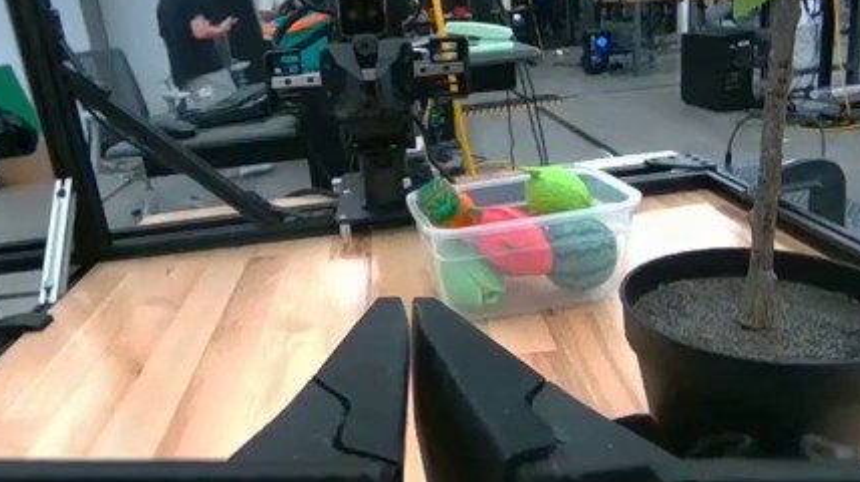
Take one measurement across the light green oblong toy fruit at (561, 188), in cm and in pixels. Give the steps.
Real span ≈ 5.0 cm
Edges: (525, 191), (587, 187)
Span in pixels = √((587 − 525)² + (191 − 187)²) = 62 px
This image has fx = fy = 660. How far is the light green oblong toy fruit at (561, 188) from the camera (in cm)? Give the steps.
Distance = focal length × real span ÷ span in pixels = 660 × 5.0 ÷ 62 = 53.2 cm
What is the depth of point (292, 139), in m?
1.138
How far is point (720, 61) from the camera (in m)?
4.089
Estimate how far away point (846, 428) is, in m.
0.266
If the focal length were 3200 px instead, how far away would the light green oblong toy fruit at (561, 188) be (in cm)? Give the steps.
Distance = focal length × real span ÷ span in pixels = 3200 × 5.0 ÷ 62 = 258.1 cm
